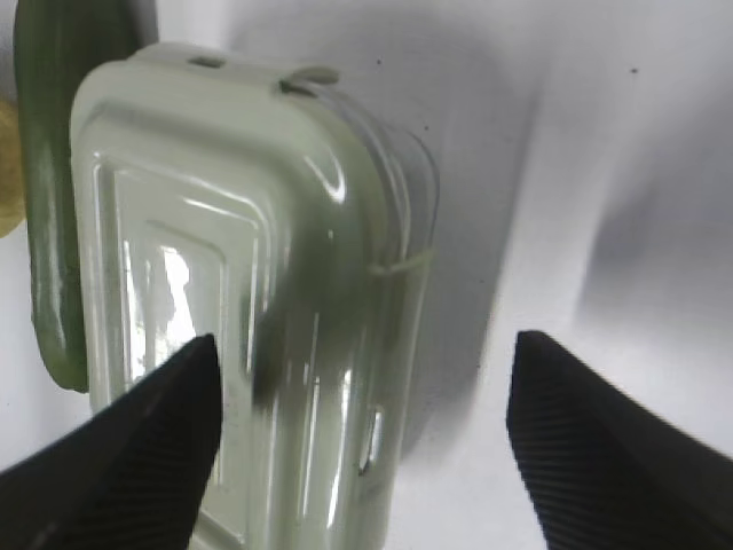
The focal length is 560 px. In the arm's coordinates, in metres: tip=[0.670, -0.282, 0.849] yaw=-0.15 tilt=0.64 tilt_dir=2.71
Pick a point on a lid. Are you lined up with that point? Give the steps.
Lid: pixel (219, 288)
Going straight down, the gripper lands at: (363, 372)
Error right in the image ≈ -0.035 m
Error up in the image ≈ 0.014 m
Image right, in the arm's axes = (cos(yaw), sin(yaw)) = (cos(-0.15), sin(-0.15)) = (0.989, -0.149)
Image up, in the arm's axes = (-sin(yaw), cos(yaw)) = (0.149, 0.989)
Move = error right × image right + error up × image up = -0.035 × (0.989, -0.149) + 0.014 × (0.149, 0.989) = (-0.033, 0.019) m
Target = tip + move = (0.670, -0.282) + (-0.033, 0.019) = (0.637, -0.263) m
Length of the move = √((-0.033)² + 0.019²) = 0.038 m
Lined up (within 0.02 m)? 0.038 ≥ 0.02, so no
